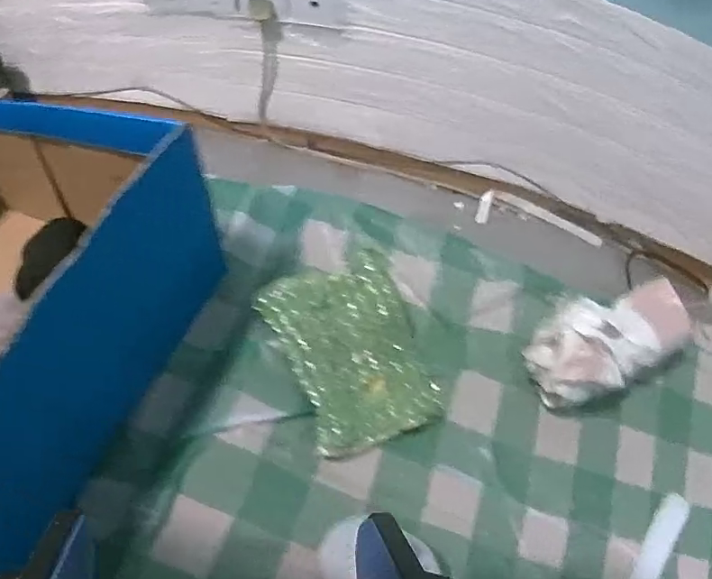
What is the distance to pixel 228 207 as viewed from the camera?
0.366 m

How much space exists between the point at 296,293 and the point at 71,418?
0.463 feet

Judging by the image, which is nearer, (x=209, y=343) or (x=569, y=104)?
(x=209, y=343)

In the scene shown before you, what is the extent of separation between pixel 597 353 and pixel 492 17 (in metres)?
0.619

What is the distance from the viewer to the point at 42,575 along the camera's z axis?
7.4 centimetres

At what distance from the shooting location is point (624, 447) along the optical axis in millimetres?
312

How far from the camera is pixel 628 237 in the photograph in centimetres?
93.3

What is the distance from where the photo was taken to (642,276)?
35.89 inches

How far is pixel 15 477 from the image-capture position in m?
0.185

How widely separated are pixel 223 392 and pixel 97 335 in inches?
3.11

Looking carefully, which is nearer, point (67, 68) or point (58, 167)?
point (58, 167)

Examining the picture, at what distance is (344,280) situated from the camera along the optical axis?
32.8 centimetres

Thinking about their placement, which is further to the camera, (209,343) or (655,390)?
(655,390)

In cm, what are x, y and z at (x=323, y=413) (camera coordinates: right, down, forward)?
(-1.6, 6.2, 27.4)

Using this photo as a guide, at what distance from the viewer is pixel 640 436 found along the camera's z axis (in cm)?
31.7

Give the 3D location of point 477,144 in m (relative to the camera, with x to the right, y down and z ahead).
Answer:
(0.211, -0.246, 0.911)

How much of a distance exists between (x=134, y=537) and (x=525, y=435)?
0.727 feet

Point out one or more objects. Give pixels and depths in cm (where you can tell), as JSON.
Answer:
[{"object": "tablecloth", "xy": [516, 487], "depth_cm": 29.0}, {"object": "pale grey rolled sock", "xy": [345, 564]}, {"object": "shiny green pouch", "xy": [350, 352], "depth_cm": 29.9}, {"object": "small white tube", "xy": [661, 546], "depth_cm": 27.0}]
